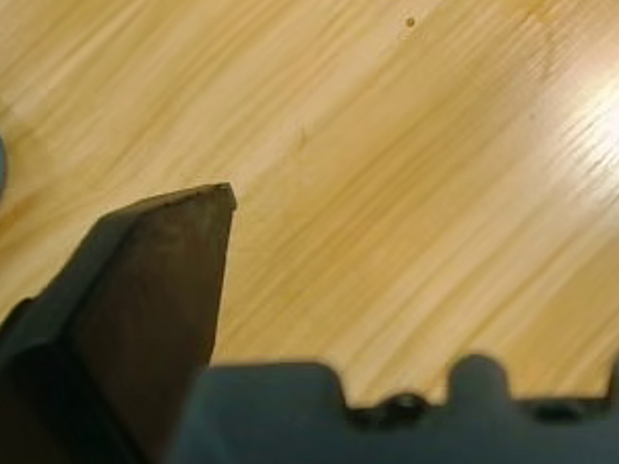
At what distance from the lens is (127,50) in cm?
29.5

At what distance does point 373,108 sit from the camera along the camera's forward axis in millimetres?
275

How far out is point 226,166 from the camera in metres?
0.29

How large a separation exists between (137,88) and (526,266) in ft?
0.62

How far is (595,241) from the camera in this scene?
0.837 feet

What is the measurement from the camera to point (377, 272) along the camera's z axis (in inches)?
10.74

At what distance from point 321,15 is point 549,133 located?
0.12 m

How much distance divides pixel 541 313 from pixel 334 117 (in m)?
0.13

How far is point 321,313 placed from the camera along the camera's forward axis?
0.28 metres

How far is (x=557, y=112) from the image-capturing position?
260 millimetres

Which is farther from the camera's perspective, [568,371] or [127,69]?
[127,69]

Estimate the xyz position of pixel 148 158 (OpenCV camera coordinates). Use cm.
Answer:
(-6.8, -3.2, 29.2)

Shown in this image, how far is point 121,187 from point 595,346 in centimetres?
22.0

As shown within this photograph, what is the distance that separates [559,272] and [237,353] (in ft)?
0.48

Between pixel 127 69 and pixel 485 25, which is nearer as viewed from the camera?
pixel 485 25

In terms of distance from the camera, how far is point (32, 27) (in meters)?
0.30

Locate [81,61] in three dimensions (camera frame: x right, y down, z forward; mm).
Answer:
(-96, -75, 299)

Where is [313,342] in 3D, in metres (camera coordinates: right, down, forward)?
(0.002, 0.049, 0.277)

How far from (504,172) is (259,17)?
129 mm

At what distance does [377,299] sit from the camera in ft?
0.89
